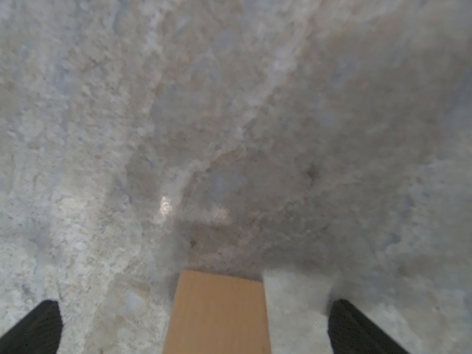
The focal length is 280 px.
What's the left-right separation from the fingertips to the light-wood letter block located at 218,326? Measure in cm. Leave out the unit. Positive means left.
-0.6

From this vantage point, how far off is the light-wood letter block located at 218,326? Measure in cm. Leave out the unit.
8.1

